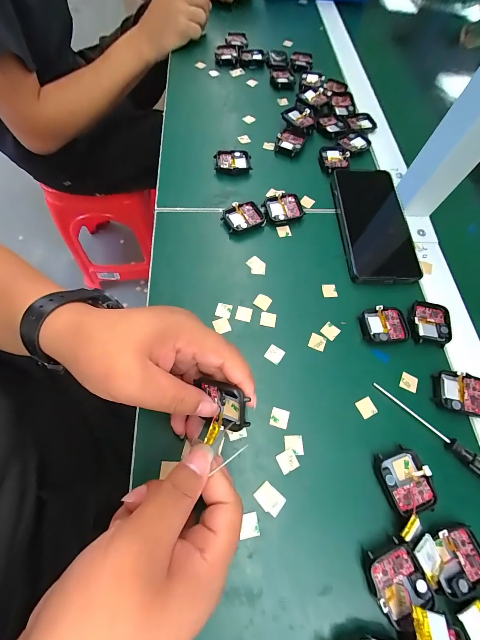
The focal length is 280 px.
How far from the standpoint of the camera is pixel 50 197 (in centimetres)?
74.2

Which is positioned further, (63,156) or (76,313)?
(63,156)

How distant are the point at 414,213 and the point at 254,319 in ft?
0.817

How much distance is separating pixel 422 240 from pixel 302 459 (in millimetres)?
288

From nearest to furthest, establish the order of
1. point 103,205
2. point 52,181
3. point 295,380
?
1. point 295,380
2. point 52,181
3. point 103,205

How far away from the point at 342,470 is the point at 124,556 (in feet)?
0.560

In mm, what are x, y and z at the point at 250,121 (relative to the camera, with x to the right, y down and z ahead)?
(16, -294, 410)

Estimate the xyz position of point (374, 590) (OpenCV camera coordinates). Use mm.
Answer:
(93, 188, 192)

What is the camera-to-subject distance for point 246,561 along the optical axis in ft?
0.661

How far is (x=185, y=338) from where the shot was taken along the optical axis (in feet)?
0.617

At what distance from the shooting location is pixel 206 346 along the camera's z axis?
0.624 ft

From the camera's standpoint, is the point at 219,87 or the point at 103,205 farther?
the point at 103,205

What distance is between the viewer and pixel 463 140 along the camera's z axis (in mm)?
261

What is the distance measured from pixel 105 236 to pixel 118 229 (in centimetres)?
6.9

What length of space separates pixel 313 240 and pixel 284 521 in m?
0.279

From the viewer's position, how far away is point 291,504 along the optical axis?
218 millimetres

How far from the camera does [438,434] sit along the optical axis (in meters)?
0.242

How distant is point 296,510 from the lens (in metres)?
0.217

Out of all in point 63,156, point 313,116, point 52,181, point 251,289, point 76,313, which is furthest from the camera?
point 52,181

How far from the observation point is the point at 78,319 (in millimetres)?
199

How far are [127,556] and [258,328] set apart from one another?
0.631 ft

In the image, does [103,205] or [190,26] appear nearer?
[190,26]

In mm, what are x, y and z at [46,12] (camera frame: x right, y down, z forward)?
(-331, -524, 471)
